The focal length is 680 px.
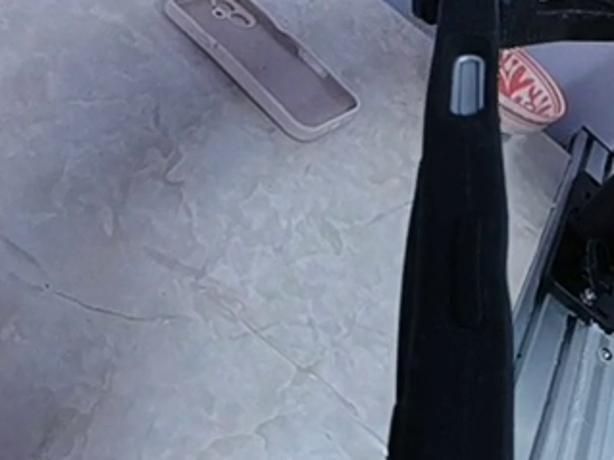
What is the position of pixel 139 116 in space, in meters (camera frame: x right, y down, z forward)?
(-0.097, -0.064, 0.382)

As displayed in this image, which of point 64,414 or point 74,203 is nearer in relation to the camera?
point 64,414

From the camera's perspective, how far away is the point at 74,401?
258 mm

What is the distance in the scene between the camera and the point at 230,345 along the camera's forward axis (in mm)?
313

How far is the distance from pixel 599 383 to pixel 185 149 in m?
0.304

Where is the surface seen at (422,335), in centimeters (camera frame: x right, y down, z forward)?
(1.3, 1.2, 7.6)

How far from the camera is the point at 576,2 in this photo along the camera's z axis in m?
0.168

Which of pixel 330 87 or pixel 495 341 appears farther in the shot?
pixel 330 87

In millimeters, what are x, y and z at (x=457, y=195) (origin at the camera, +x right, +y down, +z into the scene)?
(20, -5, 91)

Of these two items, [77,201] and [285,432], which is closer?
[285,432]

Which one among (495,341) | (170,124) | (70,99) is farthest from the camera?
(170,124)

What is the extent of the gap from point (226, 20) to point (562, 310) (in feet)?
1.056

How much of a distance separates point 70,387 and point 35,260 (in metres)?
0.062

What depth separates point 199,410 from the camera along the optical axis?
0.926 feet

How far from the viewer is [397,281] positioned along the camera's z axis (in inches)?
15.54

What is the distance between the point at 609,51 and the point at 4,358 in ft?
2.095

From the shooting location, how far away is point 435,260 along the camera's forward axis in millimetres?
83

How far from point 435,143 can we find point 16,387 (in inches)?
8.48

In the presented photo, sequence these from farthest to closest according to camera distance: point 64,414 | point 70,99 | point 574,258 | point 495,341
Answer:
point 574,258 → point 70,99 → point 64,414 → point 495,341

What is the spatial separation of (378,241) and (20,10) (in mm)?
268

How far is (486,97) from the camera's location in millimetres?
106

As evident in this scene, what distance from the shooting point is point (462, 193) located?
3.57 inches

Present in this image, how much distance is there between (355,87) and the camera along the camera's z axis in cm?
51.7
